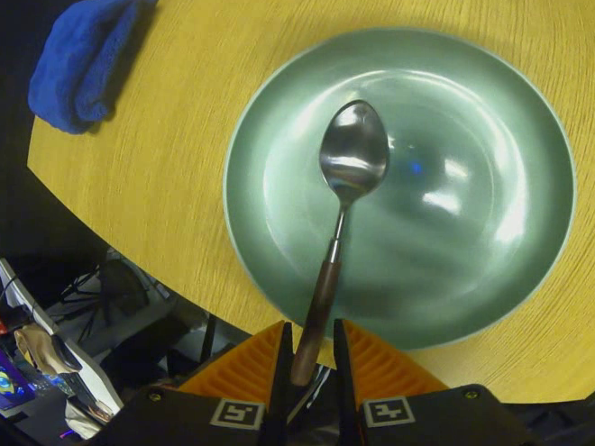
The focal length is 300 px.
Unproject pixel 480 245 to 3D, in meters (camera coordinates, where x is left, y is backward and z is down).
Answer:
(-0.111, -0.156, 0.017)

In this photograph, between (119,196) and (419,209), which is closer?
(419,209)

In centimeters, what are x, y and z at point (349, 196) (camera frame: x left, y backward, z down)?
(-3.0, -16.9, -1.7)

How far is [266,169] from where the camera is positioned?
18.5 centimetres

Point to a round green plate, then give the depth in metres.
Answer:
(498,98), 0.130 metres

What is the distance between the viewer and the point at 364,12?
0.152 m

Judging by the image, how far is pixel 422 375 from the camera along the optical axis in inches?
3.47

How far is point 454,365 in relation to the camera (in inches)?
7.07

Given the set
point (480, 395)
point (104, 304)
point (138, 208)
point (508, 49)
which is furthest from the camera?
point (104, 304)

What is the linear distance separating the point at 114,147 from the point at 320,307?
25.8cm

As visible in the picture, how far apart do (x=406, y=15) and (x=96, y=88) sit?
0.886 ft

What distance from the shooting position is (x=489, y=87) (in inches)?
5.09

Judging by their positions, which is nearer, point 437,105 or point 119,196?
point 437,105

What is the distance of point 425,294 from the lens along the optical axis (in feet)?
0.557

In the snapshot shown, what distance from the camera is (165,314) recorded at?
1.116 meters

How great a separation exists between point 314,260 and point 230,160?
8.9 centimetres

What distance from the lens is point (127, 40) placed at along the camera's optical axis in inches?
7.32

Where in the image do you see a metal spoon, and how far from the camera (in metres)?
(345,179), 0.165 metres

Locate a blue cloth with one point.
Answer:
(88,53)

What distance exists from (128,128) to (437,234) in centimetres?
28.1
